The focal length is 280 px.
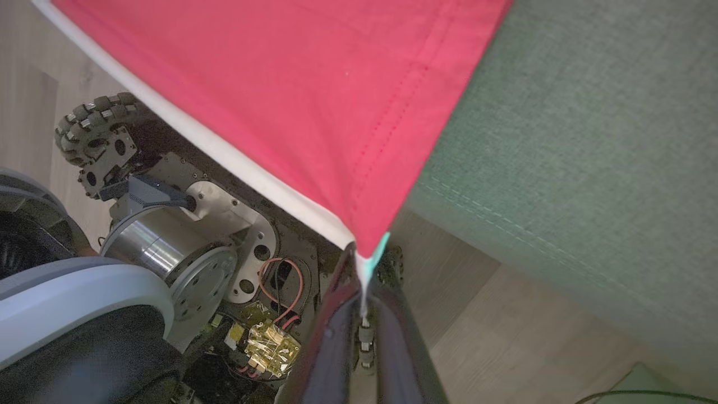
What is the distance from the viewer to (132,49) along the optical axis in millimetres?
156

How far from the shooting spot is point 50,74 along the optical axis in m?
0.707

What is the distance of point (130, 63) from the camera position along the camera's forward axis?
0.157m

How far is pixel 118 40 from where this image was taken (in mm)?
157
